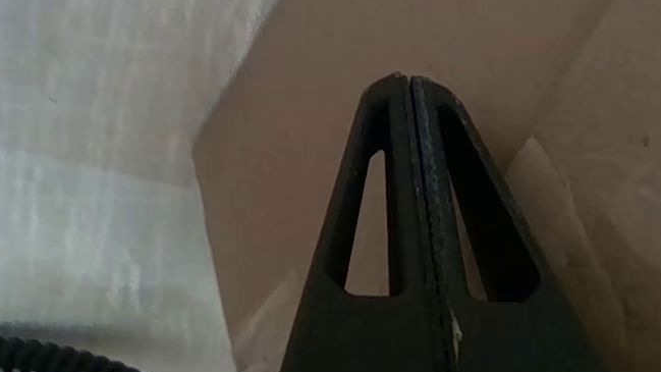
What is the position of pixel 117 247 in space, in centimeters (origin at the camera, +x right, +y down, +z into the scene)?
(-8.6, 2.4, 27.2)

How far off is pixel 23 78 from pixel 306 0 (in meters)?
0.097

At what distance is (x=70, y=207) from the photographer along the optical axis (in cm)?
25.2

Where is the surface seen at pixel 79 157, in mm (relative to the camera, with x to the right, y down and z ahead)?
(-90, -11, 240)

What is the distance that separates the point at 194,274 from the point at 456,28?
0.188 metres

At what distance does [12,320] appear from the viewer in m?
0.274

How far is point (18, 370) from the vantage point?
0.890ft

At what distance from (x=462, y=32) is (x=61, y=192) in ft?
0.553

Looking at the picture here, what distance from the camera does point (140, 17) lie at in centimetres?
21.6

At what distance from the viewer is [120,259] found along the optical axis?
276 millimetres

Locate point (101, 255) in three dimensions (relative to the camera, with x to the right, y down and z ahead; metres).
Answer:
(-0.092, 0.027, 0.271)

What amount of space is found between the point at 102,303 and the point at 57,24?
0.127 metres

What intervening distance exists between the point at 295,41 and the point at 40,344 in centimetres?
17.1

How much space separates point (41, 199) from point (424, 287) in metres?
0.198

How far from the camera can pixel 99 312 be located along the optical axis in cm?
28.9

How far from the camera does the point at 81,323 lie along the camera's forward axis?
11.41 inches

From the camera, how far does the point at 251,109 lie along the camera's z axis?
0.707 feet

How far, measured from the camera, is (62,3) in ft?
0.678
